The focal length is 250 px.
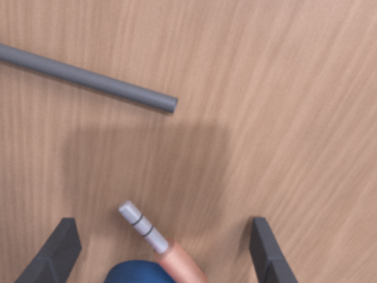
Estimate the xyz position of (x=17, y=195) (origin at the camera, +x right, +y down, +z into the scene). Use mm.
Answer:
(-85, 26, 122)

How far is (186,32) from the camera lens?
0.081 meters

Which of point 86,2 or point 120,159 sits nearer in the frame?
point 86,2

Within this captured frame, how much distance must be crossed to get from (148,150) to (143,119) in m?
0.014

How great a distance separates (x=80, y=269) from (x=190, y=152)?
0.102 metres

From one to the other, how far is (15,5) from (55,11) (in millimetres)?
14

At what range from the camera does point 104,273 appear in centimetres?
13.9

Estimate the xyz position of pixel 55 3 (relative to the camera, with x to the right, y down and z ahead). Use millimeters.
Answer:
(-45, -47, 82)

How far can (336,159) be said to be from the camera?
0.306ft

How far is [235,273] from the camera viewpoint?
0.126m

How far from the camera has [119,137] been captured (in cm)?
10.1

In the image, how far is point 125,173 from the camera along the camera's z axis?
108mm

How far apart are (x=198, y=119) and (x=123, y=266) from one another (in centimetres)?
9.1

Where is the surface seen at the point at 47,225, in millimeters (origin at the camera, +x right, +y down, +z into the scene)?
(-74, 44, 129)

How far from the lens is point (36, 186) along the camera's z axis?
0.388 feet

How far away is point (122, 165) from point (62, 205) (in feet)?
0.138

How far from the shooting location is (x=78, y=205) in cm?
12.0

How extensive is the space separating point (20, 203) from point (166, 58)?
106 mm

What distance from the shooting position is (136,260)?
0.131 m
